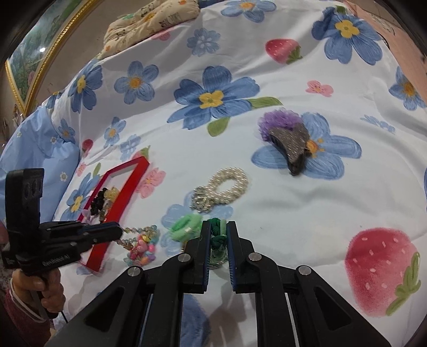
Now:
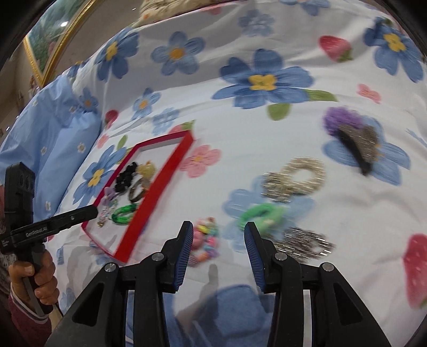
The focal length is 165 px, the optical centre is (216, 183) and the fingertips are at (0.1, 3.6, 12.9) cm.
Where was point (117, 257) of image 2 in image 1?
[89, 266]
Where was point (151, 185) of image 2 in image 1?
[112, 208]
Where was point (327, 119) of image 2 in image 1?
[261, 125]
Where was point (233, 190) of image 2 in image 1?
[170, 206]
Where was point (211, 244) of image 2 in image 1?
[151, 250]
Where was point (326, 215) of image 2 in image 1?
[244, 221]
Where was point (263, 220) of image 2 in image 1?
[185, 229]
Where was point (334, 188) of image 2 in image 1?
[255, 194]
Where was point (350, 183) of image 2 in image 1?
[275, 186]
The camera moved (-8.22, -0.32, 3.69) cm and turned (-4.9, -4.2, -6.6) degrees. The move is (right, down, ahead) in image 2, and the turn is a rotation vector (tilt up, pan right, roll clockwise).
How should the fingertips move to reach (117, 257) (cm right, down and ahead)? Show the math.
Match in image 1: (89, 266)
Lens distortion: too large to triangulate
Depth by eye ≈ 18.8 cm
Right of the camera ≈ -14.4 cm
Down from the camera ≈ 10.7 cm
From the fingertips = (right, down, depth) - fingertips = (-14.4, 10.7, 18.8) - (0.1, 3.6, 12.9) = (-14.5, 7.1, 5.9) cm
Would the fingertips close on that exact spot? no
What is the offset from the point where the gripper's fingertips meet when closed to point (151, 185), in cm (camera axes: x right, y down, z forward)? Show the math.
Match in image 1: (112, 208)
Lens distortion: too large to triangulate
Depth by eye ≈ 25.2 cm
Right of the camera ≈ -10.7 cm
Down from the camera ≈ 0.4 cm
From the fingertips = (right, down, depth) - fingertips = (-10.7, 0.4, 25.2) - (0.1, 3.6, 12.9) = (-10.8, -3.2, 12.3) cm
Would the fingertips close on that exact spot? no
